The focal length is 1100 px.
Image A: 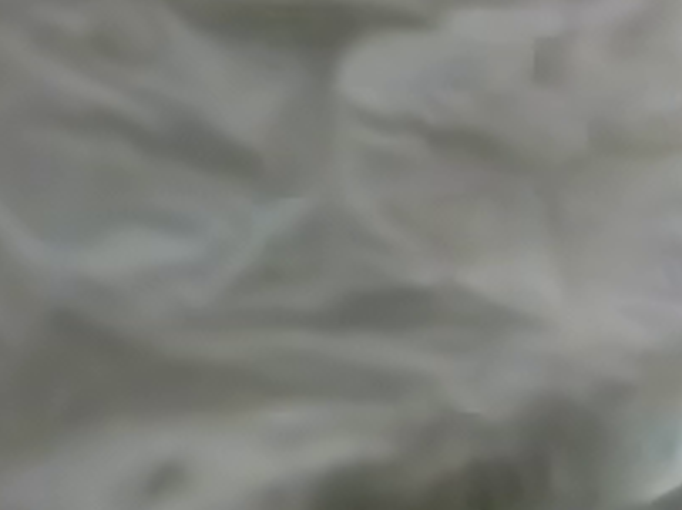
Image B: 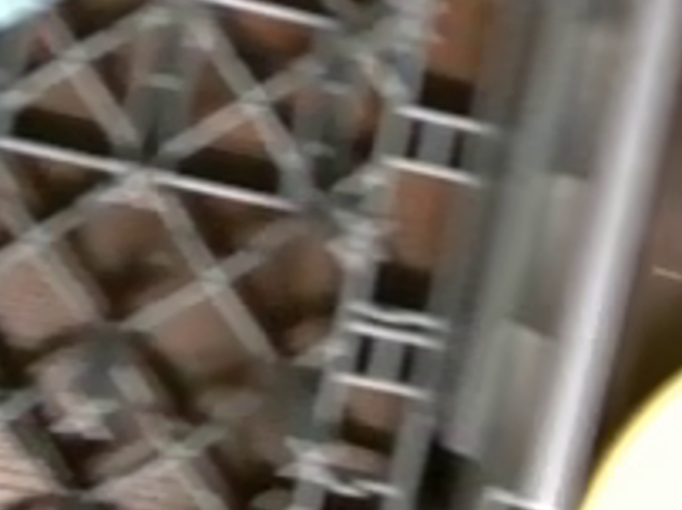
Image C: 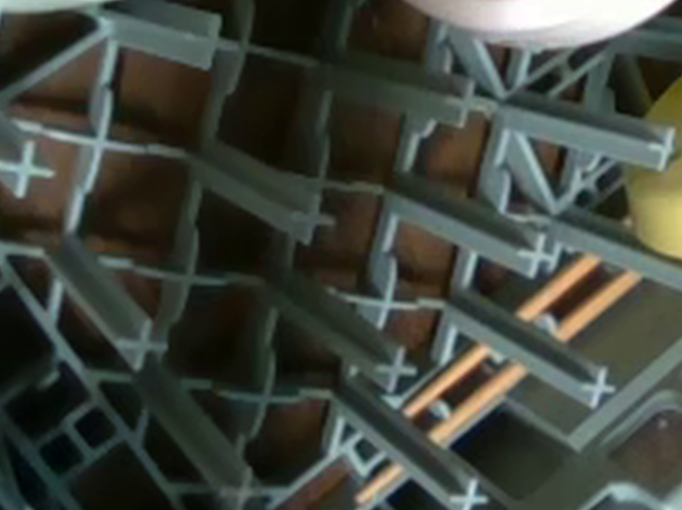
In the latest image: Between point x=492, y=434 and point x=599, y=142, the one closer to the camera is point x=599, y=142.
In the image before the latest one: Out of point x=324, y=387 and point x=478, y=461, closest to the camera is point x=478, y=461.
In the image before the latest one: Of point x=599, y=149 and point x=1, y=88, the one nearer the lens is point x=599, y=149.
